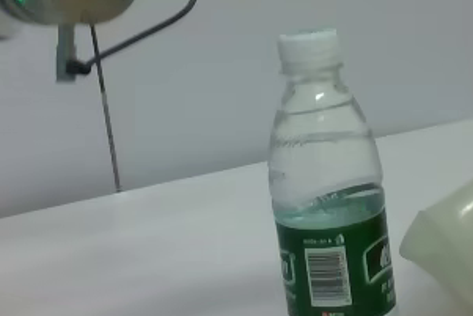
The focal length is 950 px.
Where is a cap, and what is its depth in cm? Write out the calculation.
Pixel: (308, 51)
Endpoints: (280, 54), (340, 47)
Size in the image = √((340 - 280)² + (54 - 47)²) = 60 px
True size ≈ 3.1 cm
Distance = focal length × true size / size in the image = 950 × 3.1 / 60 = 49.1 cm
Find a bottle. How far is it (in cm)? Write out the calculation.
Pixel: (326, 186)
Endpoints: (274, 210), (383, 197)
Size in the image = √((383 - 274)² + (210 - 197)²) = 110 px
True size ≈ 5.7 cm
Distance = focal length × true size / size in the image = 950 × 5.7 / 110 = 49.2 cm
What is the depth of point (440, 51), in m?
0.996
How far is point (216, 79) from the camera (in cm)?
94.0
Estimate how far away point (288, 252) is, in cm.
49.3
